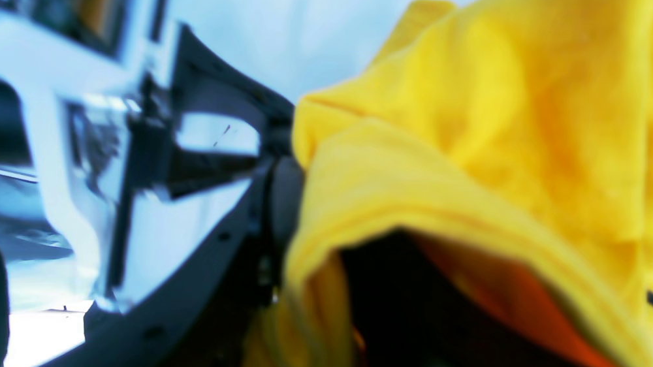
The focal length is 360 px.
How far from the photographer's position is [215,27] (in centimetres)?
32.6

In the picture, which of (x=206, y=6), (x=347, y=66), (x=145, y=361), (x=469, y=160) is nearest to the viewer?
(x=145, y=361)

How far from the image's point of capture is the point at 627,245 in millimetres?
109

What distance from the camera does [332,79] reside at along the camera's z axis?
0.24 m

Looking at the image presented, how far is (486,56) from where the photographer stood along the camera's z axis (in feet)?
0.38

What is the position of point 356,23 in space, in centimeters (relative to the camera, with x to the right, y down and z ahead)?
(1.9, -10.5, 24.4)

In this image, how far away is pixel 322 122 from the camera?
0.12 metres

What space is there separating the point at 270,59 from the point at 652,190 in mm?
238

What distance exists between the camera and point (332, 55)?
24.9 cm

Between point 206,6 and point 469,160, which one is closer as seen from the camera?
point 469,160

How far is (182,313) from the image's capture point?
0.06m

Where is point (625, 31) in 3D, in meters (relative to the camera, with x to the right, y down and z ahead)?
(0.087, -0.044, 0.110)

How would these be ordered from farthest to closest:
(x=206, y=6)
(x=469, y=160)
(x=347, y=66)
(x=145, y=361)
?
(x=206, y=6), (x=347, y=66), (x=469, y=160), (x=145, y=361)

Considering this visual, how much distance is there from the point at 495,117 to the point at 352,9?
167 millimetres

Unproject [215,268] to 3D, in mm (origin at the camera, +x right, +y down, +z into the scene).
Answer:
(-22, 17, 69)

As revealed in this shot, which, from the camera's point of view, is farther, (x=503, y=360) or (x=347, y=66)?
(x=347, y=66)

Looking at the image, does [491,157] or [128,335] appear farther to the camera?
[491,157]

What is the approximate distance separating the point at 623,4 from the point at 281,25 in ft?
0.72

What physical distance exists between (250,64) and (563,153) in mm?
235

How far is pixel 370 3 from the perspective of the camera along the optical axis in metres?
0.24

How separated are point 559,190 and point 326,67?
172 mm

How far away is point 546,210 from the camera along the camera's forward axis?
0.11m

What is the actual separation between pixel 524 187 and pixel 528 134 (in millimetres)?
17
